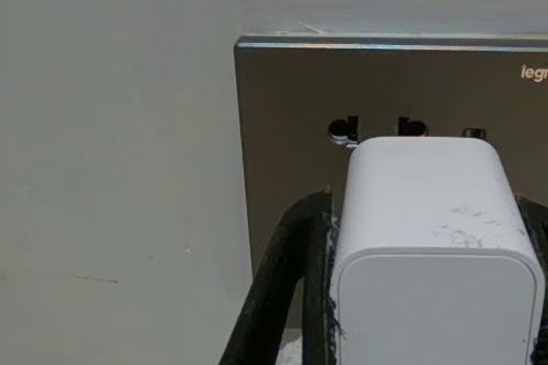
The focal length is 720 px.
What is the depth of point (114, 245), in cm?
19.0
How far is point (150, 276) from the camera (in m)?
0.196
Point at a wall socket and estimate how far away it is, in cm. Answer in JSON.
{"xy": [333, 92], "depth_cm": 16.5}
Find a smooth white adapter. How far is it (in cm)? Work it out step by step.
Pixel: (436, 276)
Endpoints: (337, 340), (535, 340)
Span in the image = 535 − 337 = 198 px
Actual span ≈ 2.5 cm
Distance = focal length × actual span ÷ span in the image = 720 × 2.5 ÷ 198 = 9.1 cm
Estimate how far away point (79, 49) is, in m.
0.165
